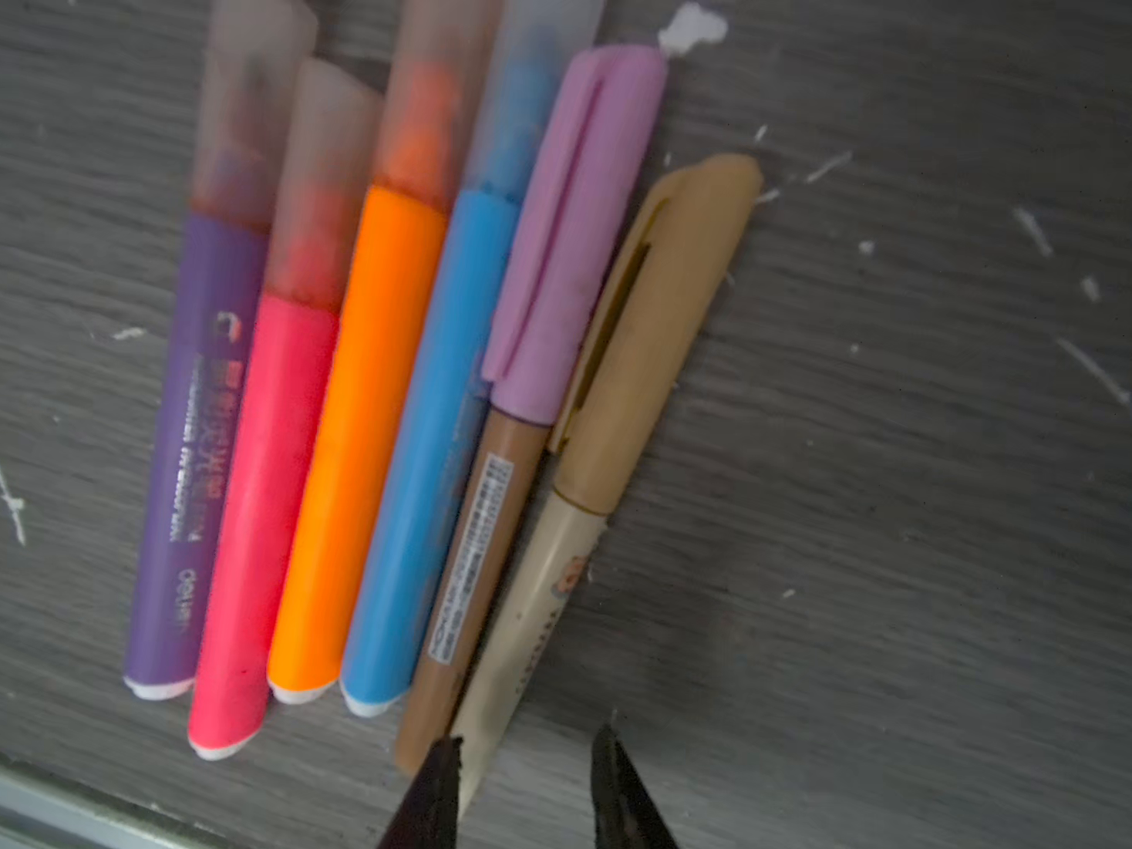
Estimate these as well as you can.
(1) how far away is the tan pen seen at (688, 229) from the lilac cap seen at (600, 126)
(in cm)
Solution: 2.0 cm
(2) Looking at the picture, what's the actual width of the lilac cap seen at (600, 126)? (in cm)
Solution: 1.6 cm
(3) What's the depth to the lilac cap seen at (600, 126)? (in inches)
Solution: 3.1 in
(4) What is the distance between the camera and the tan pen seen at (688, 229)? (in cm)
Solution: 8.2 cm
